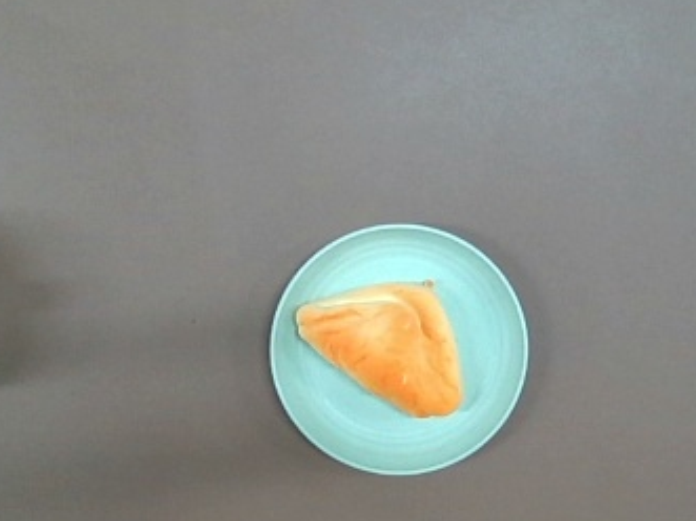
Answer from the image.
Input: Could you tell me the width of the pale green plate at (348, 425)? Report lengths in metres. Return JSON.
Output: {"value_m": 0.200}
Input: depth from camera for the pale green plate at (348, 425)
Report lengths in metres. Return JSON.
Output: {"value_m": 0.650}
